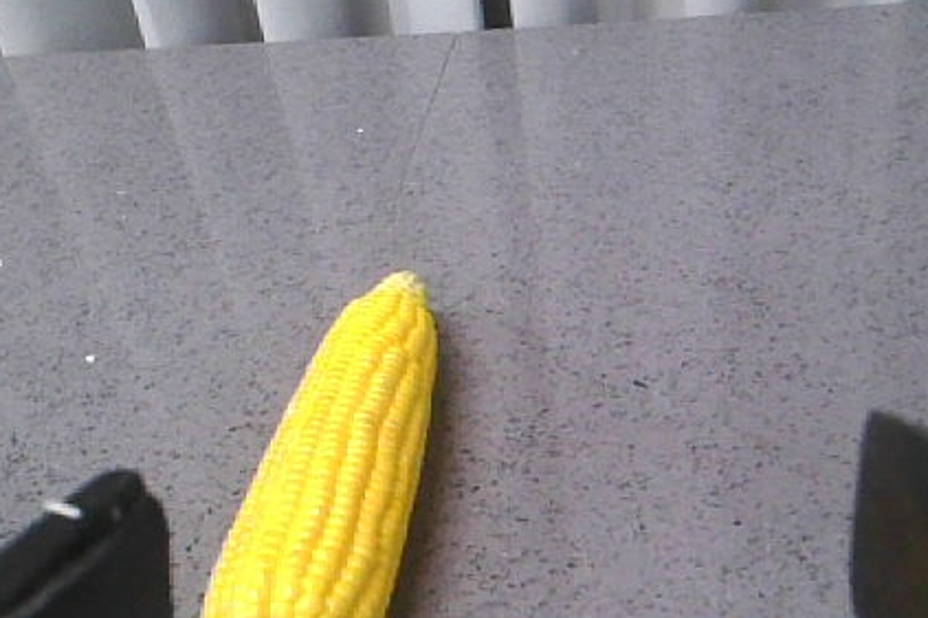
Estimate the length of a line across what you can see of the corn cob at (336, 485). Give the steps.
Actual size ≈ 4.8 cm
Opposite edges: (262, 461), (410, 510)
Apparent size = √((410 − 262)² + (510 − 461)²) = 156 px
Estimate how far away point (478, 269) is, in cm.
49.1
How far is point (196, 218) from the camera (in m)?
0.56
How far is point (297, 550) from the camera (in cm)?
30.1
